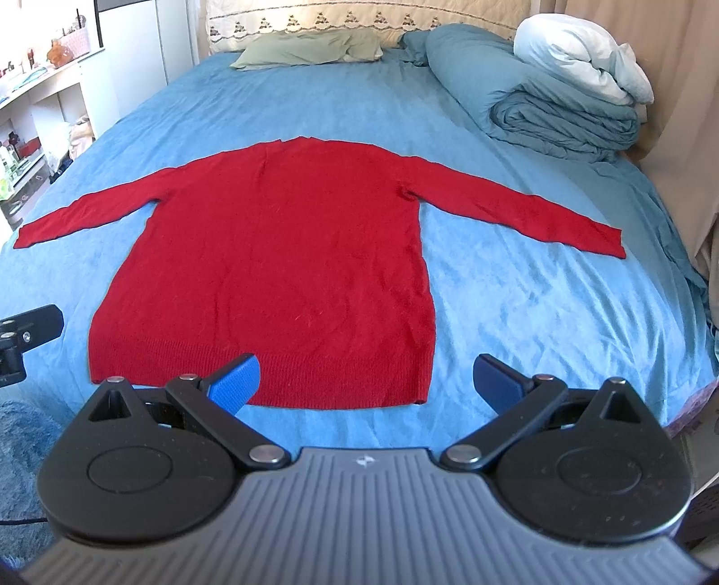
(1) Could you estimate how far the spot at (228,64) is from the camera? Tell me briefly.
Solution: I'd say 1.265 meters.
(2) How far off is the spot at (504,31) from whoever took this picture? Tell me briefly.
Solution: Depth: 1.355 meters.
(3) what depth is the spot at (565,113) at
Tell me briefly.
Solution: It's 0.662 meters away.
(4) I need to know if the spot at (186,153) is closer than 0.27 meters to the camera.
Solution: nope
(5) Need the closer of the spot at (214,105) and the spot at (203,354) to the camera. Tell me briefly.
Solution: the spot at (203,354)
(6) Report the depth value at the spot at (170,150). Tell me briefly.
Solution: That's 0.685 meters.
(7) What is the Euclidean distance between the spot at (504,31) and the spot at (170,150)? Tell me briefly.
Solution: About 1.799 meters.
